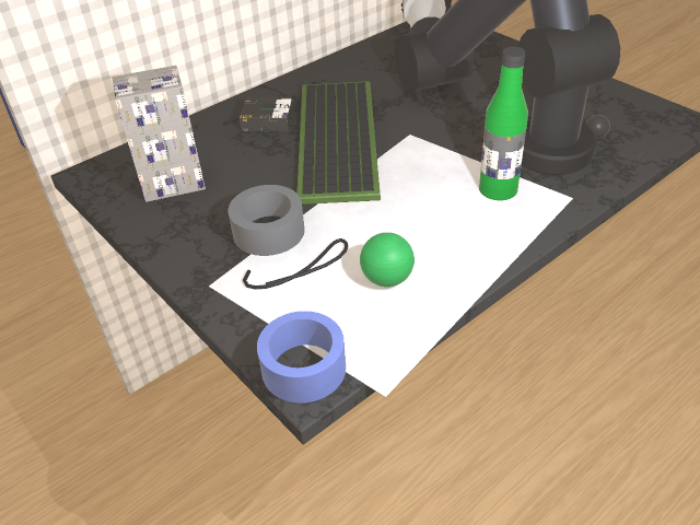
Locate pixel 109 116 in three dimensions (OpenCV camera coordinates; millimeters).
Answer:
(-424, -258, 1272)

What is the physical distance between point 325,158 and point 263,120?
0.16 meters

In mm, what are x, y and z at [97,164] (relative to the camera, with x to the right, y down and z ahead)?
(-433, -168, 1237)

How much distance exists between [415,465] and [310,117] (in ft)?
2.42

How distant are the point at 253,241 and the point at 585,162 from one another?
1.790ft

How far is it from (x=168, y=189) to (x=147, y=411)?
672mm

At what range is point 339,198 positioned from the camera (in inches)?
44.00

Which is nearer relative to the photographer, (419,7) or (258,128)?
(258,128)

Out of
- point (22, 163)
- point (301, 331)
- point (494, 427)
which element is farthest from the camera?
point (22, 163)

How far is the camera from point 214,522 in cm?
141.4

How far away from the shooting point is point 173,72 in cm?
107.6

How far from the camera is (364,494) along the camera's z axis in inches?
56.80

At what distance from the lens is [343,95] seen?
4.379 feet

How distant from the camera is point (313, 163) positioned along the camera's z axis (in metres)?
1.18

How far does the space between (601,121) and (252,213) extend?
1.957ft

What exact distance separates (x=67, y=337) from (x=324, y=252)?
40.76 inches

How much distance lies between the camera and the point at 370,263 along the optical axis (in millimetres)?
941

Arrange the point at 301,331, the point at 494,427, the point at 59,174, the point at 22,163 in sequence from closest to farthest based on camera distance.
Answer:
the point at 301,331
the point at 59,174
the point at 494,427
the point at 22,163

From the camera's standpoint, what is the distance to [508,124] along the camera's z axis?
1018 millimetres

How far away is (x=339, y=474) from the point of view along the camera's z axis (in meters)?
1.48

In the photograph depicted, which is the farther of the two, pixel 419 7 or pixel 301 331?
pixel 419 7

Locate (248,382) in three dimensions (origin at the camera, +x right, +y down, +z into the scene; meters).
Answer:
(-0.125, 0.147, 0.886)

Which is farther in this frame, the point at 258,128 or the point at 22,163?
the point at 22,163
